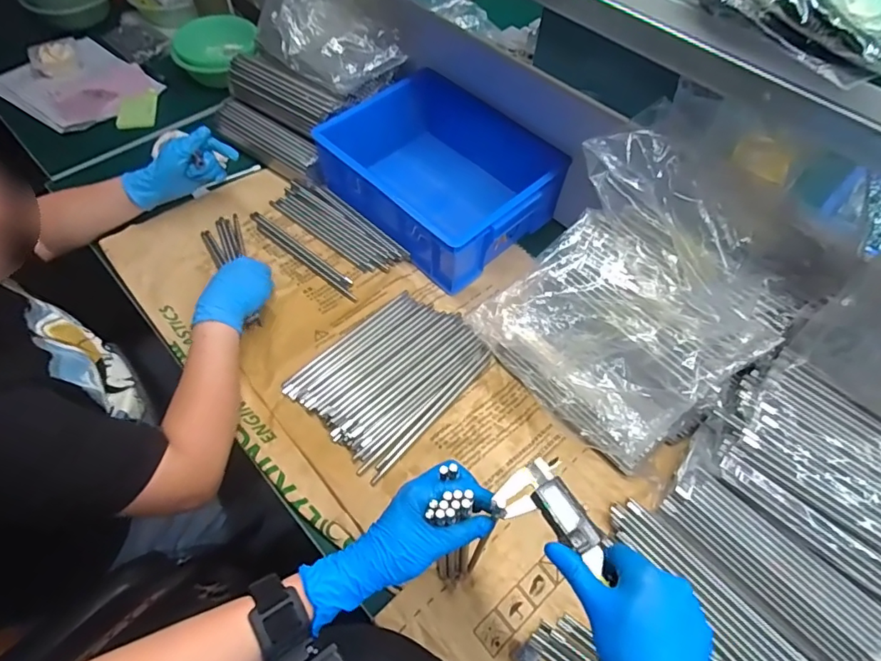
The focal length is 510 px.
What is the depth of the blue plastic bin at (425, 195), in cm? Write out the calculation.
Edge pixels: (366, 99), (520, 237)
True size ~ 35.1 cm
Apparent size = sqrt((520 - 366)**2 + (237 - 99)**2) = 207 px
Distance from the camera = focal length * true size / apparent size = 510 * 35.1 / 207 = 86.5 cm
